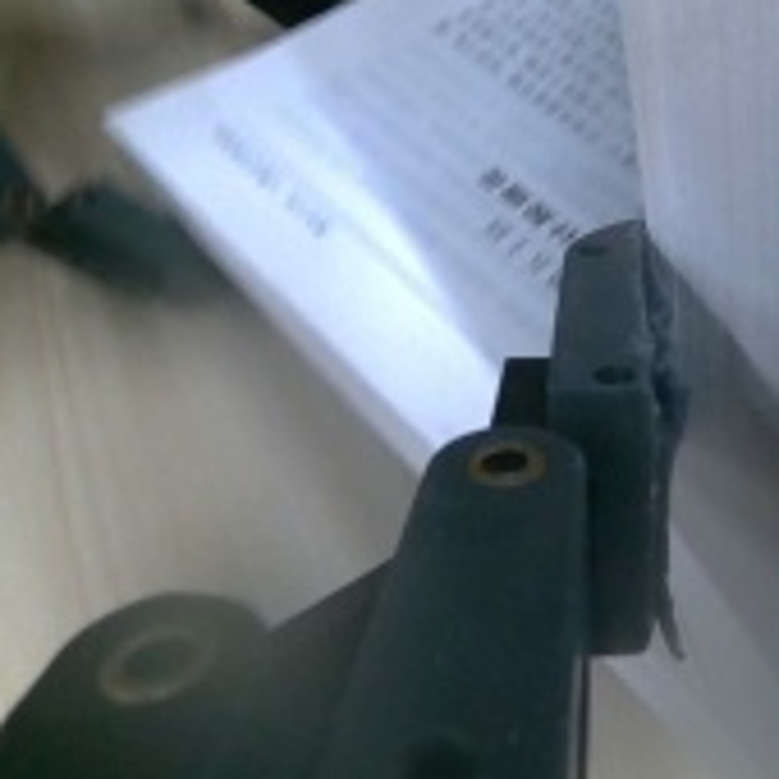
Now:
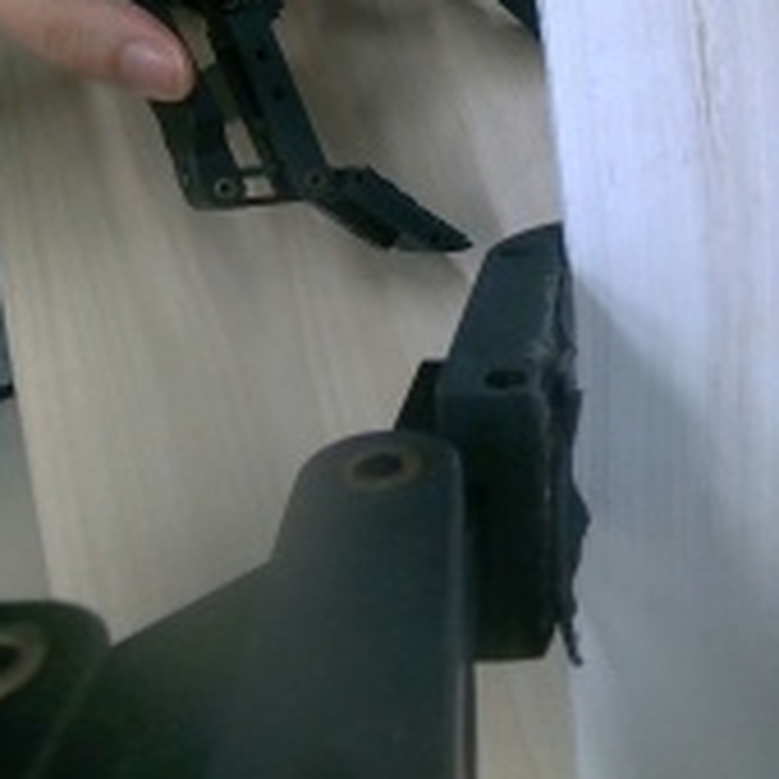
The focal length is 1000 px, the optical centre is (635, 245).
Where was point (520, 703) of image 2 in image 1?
out of view
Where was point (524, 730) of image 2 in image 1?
out of view
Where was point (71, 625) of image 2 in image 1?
on the gripper
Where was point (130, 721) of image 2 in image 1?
on the gripper
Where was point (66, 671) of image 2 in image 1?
on the gripper
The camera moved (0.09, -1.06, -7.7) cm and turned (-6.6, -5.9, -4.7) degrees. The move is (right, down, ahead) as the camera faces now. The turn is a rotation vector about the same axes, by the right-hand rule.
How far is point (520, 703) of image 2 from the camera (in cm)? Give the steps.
Match in image 1: out of view, so can't triangulate
Depth by eye ≈ 25.5 cm
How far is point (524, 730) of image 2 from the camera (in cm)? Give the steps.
Match in image 1: out of view, so can't triangulate
Depth by eye ≈ 25.3 cm
